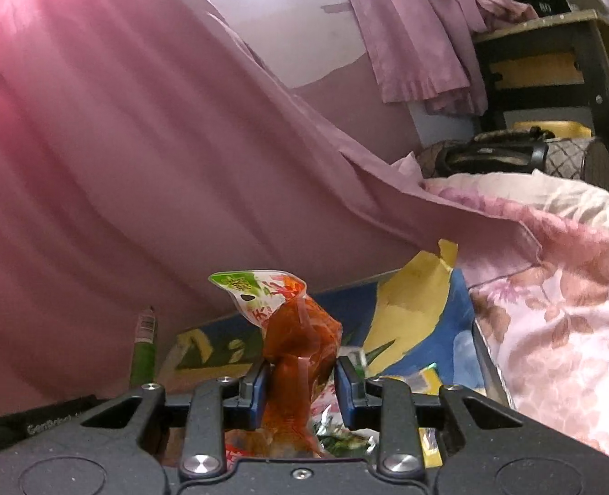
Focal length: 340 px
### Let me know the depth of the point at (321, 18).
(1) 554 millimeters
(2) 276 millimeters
1

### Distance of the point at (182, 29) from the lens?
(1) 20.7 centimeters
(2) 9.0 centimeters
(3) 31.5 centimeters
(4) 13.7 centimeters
3

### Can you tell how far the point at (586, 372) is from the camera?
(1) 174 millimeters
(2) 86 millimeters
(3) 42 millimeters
1

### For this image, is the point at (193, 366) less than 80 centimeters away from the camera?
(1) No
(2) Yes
2

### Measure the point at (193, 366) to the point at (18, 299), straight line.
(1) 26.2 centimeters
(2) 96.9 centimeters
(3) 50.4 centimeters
1

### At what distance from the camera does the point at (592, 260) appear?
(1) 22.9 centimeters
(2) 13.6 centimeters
1

